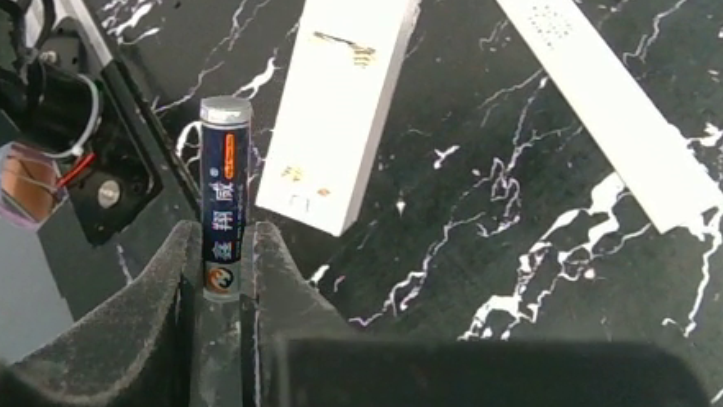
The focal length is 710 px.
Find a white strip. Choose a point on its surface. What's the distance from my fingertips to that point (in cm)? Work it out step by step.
Where the fingertips would meet: at (224, 236), depth ≈ 14.9 cm
White strip: at (640, 140), depth ≈ 31.7 cm
Forward = object depth - fingertip depth = 31.7 - 14.9 = 16.8 cm
Right of the fingertips ≈ 17.7 cm
Down from the fingertips ≈ -2.3 cm
Straight-line distance = √(forward² + right² + down²) = √(16.8² + 17.7² + (-2.3)²) = 24.5 cm
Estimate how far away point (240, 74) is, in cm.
46.5
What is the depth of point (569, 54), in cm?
34.4
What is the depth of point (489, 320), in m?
0.333
